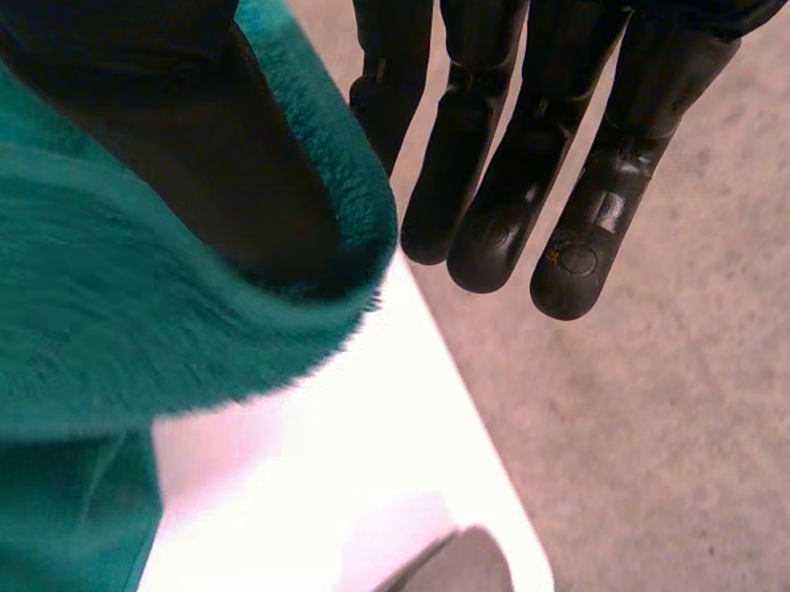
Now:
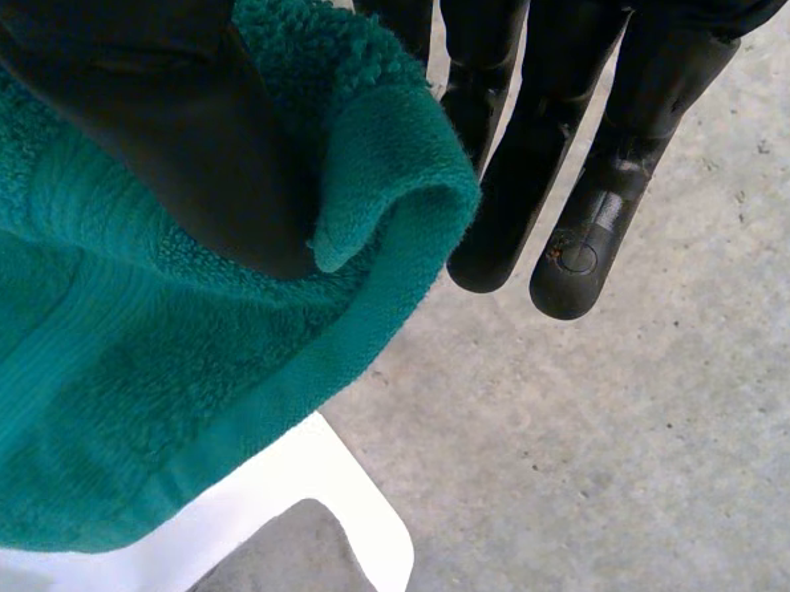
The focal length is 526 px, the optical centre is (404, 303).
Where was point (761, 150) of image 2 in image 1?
out of view
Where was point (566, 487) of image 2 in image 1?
[745, 584]
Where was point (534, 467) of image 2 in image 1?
[710, 551]
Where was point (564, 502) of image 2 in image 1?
out of view
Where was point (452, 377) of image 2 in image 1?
[636, 432]
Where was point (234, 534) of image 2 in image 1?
[409, 545]
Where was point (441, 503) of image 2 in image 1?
[593, 555]
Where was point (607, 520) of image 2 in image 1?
out of view
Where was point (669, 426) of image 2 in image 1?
out of view
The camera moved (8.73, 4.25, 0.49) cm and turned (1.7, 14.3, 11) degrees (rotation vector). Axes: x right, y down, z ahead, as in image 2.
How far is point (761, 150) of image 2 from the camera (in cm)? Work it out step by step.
Same point in image 1: out of view, so can't triangulate
Estimated depth ≈ 59.1 cm
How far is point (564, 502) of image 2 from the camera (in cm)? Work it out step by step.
Same point in image 1: out of view, so can't triangulate
Estimated depth ≈ 71.1 cm
